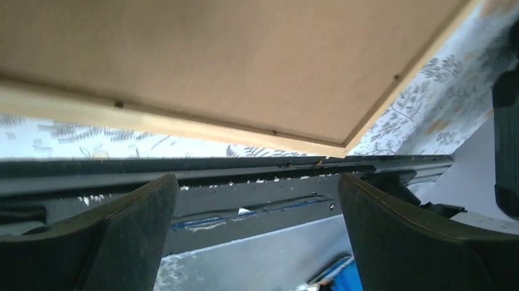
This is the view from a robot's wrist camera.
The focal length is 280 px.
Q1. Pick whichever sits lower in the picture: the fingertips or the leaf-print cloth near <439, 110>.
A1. the fingertips

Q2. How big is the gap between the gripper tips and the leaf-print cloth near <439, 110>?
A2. about 0.41m

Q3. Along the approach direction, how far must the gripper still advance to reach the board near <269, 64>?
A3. about 0.09m

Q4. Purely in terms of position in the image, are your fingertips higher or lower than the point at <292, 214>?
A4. higher

